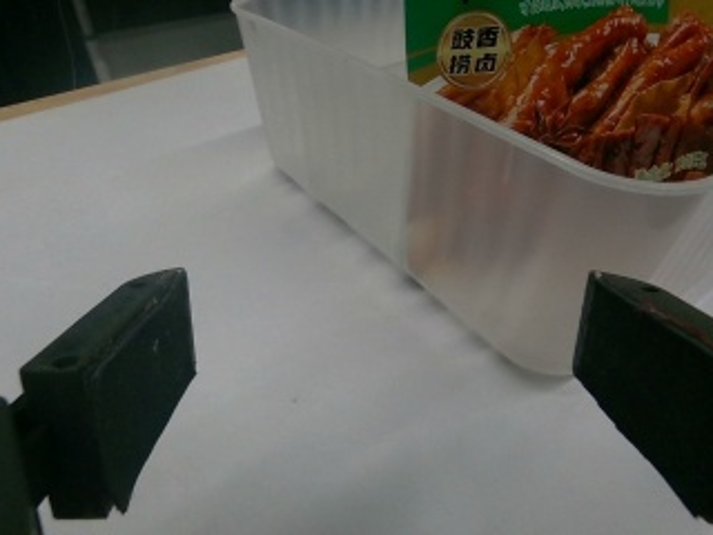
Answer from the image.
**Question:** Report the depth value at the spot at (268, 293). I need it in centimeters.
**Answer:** 21.9 cm

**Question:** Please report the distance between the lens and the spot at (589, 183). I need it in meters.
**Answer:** 0.127 m

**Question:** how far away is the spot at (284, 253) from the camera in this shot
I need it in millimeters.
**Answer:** 239 mm

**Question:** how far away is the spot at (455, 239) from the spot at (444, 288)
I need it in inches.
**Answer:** 1.1 in

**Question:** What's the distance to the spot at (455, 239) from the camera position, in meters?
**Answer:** 0.180 m

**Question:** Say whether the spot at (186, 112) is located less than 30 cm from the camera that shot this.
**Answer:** no

